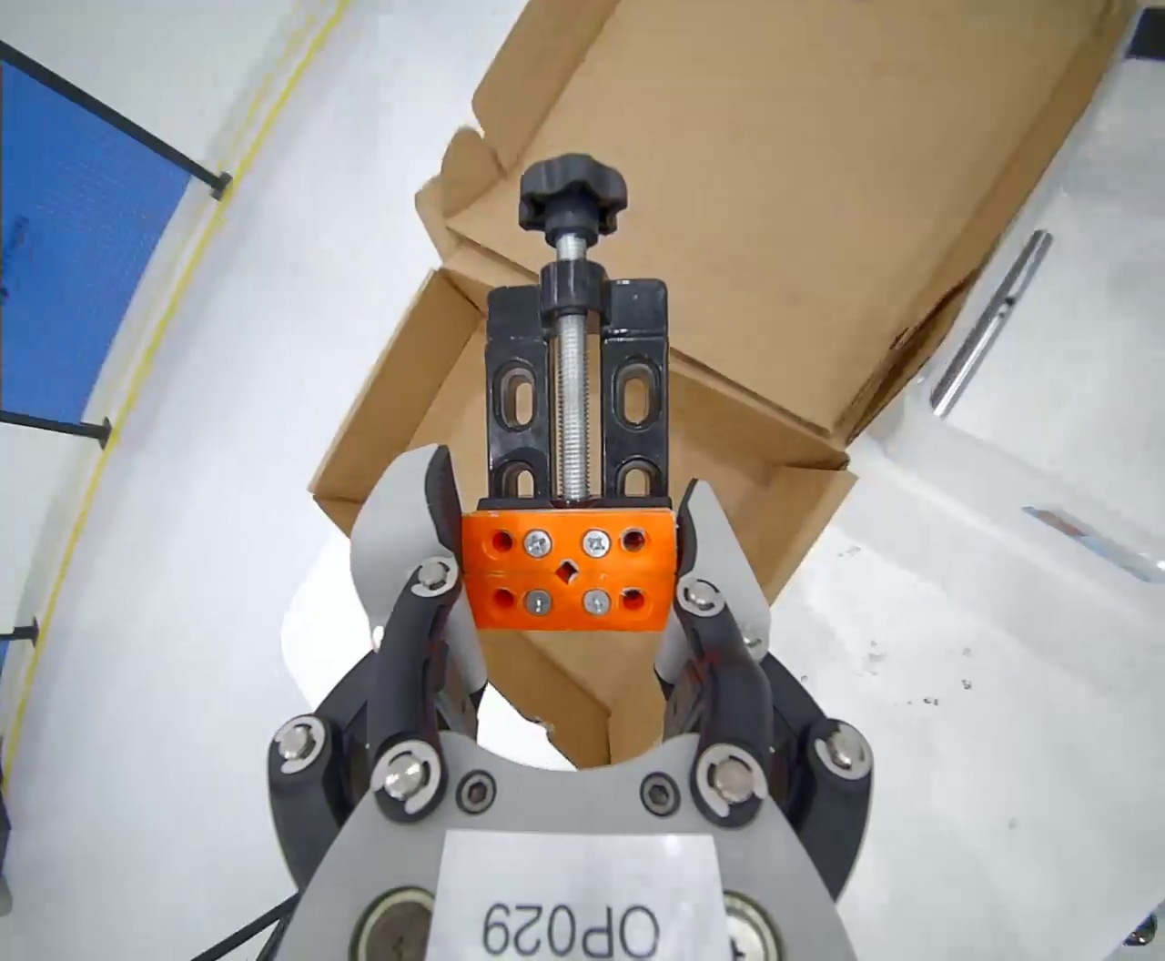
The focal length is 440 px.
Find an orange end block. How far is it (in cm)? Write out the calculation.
Location: (624, 589)
Edge pixels: (569, 509), (570, 630)
Apparent span = √((570 - 569)² + (630 - 509)²) = 121 px
Real span ≈ 3.1 cm
Depth = focal length · real span / apparent span = 440 · 3.1 / 121 = 11.3 cm
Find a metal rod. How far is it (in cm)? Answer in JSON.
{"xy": [86, 431], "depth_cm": 197.7}
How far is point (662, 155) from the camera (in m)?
0.286
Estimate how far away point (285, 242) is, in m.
1.664
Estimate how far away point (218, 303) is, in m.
1.790
